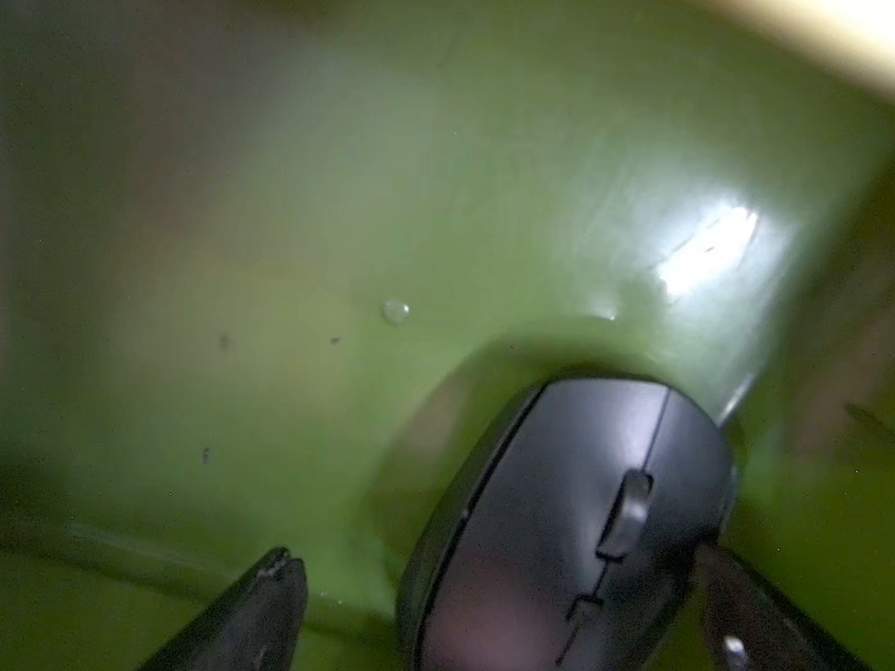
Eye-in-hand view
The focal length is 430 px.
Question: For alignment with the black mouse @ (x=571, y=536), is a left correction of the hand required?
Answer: no

